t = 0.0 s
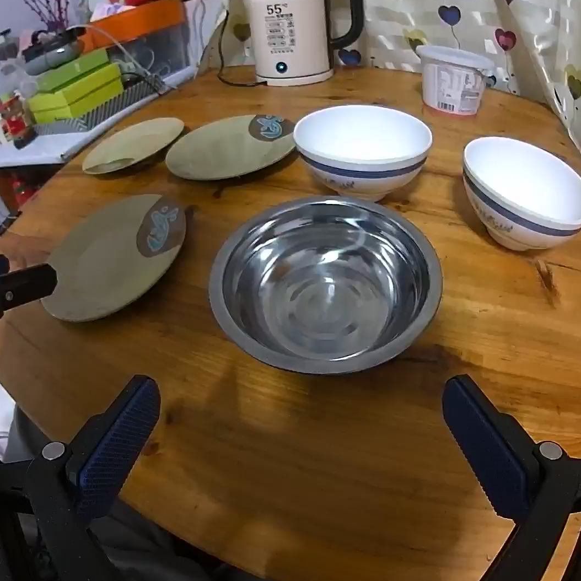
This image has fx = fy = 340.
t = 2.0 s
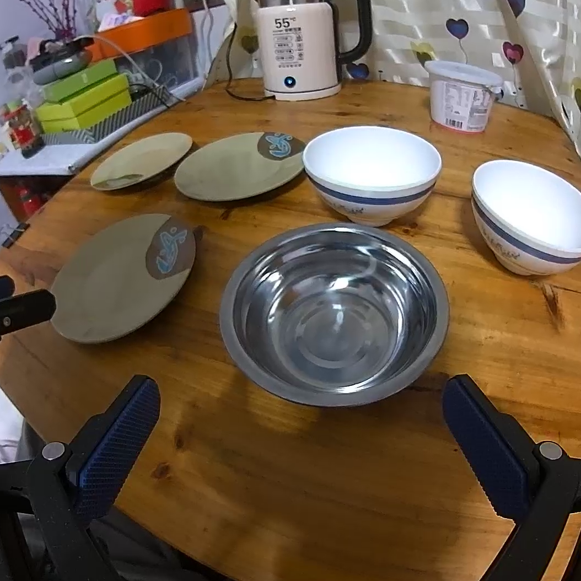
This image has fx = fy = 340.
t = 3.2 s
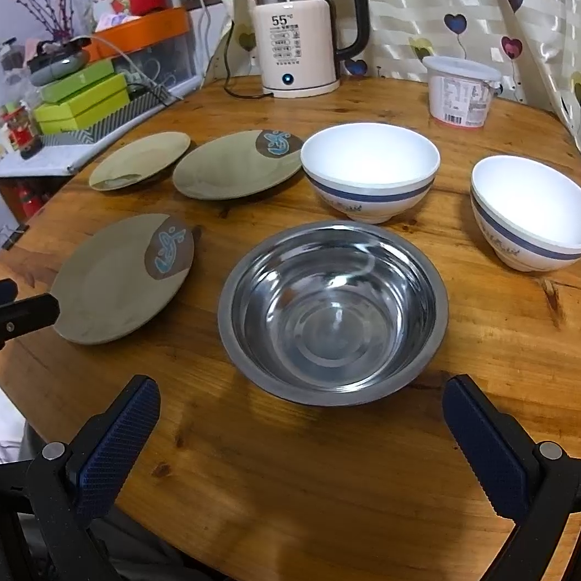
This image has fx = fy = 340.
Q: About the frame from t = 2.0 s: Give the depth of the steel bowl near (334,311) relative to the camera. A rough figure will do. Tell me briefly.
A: Around 0.22 m.
